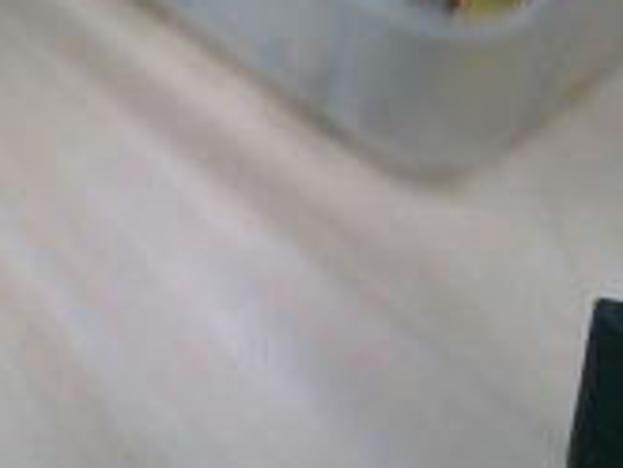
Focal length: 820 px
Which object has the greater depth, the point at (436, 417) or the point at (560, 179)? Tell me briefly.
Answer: Probably the point at (560, 179).
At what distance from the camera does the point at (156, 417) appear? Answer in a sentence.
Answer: That's 16.2 cm.
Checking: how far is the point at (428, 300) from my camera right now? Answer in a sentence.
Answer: It's roughly 18.7 cm from the lens.
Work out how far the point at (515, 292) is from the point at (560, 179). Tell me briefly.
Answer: 3.9 cm or so.
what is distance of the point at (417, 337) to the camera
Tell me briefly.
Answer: Approximately 18.1 cm.
